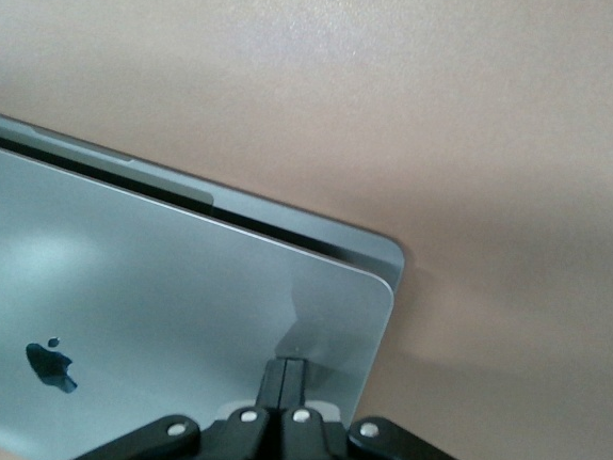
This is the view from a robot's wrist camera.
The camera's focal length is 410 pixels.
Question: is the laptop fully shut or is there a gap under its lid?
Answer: It's not fully shut; there's a dark gap between the lid and the base.

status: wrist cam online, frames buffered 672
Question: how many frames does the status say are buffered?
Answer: The status says 672 frames are buffered.

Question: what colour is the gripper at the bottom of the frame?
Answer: The gripper is black.

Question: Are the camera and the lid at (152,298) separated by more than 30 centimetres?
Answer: no

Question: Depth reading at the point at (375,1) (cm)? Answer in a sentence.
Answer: It's roughly 14.8 centimetres from the lens.

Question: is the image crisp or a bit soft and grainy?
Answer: It's a bit soft and grainy.

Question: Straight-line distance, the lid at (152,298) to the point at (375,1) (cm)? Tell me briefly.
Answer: roughly 15.1 centimetres

